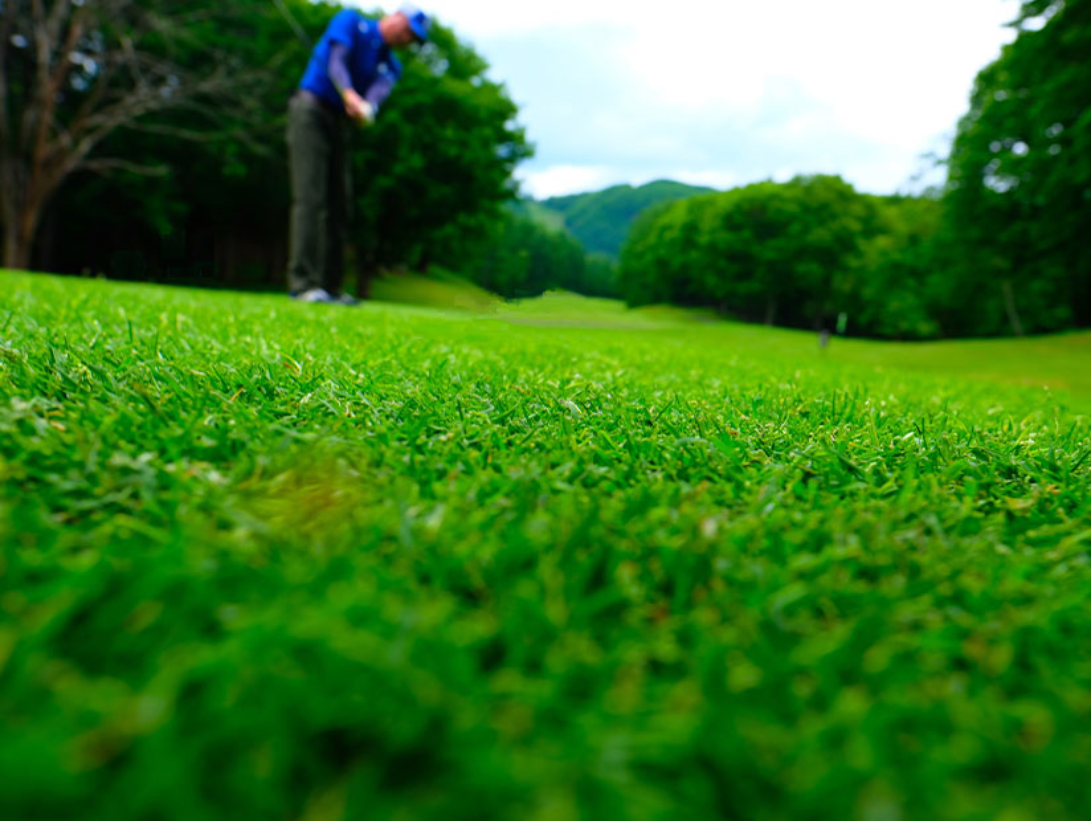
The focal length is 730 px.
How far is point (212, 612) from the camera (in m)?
1.773
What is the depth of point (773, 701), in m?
1.765
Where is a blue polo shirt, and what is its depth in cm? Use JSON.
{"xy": [359, 60], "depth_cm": 403.5}
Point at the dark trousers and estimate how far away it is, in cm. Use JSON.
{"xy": [317, 195], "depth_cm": 399.3}
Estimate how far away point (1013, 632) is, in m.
1.813
